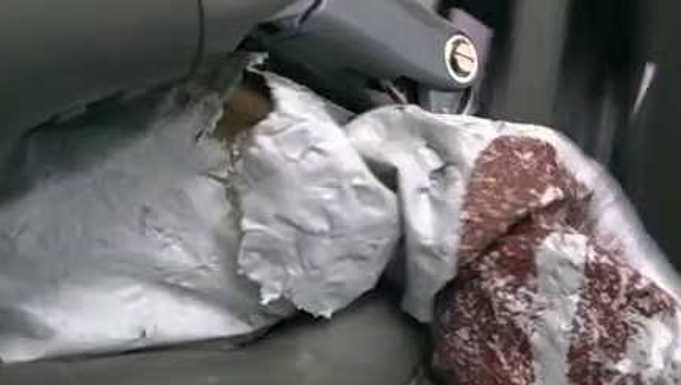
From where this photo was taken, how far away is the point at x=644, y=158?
~22.3cm
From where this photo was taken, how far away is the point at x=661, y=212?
~22.1cm
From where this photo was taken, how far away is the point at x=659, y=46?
~22.0cm
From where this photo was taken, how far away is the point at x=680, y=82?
~21.7cm
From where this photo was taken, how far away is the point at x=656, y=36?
~22.1cm
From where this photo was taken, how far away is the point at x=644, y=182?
~22.3cm
